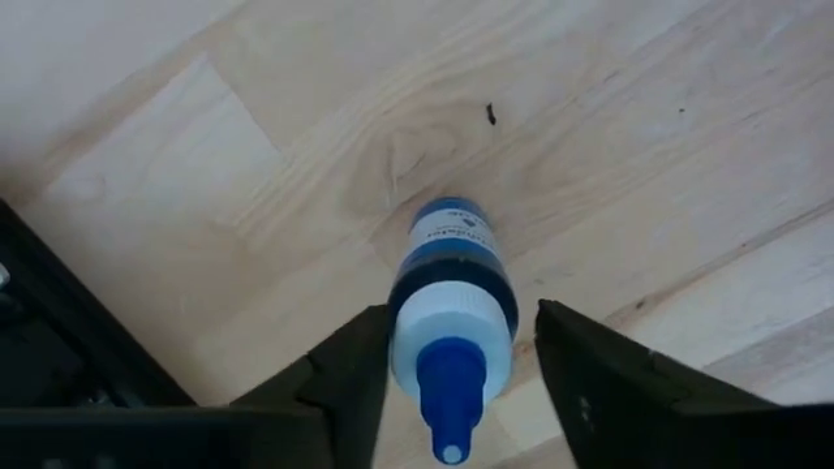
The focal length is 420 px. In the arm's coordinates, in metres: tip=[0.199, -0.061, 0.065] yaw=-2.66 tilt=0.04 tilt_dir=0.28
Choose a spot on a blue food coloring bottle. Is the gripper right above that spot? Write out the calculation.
Blue food coloring bottle: pixel (451, 306)
Going straight down, the gripper lands at: (459, 312)
Error right in the picture ≈ -0.003 m
Error up in the picture ≈ 0.008 m
Picture right, in the arm's axes = (cos(yaw), sin(yaw)) = (cos(-2.66), sin(-2.66)) = (-0.886, -0.463)
Picture up, in the arm's axes = (-sin(yaw), cos(yaw)) = (0.463, -0.886)
Move = error right × picture right + error up × picture up = -0.003 × (-0.886, -0.463) + 0.008 × (0.463, -0.886) = (0.006, -0.006) m
New position = tip + move = (0.199, -0.061) + (0.006, -0.006) = (0.205, -0.067) m
Distance to move = √(0.006² + (-0.006)²) = 0.008 m
Lined up (within 0.02 m)? 0.008 < 0.02, so yes
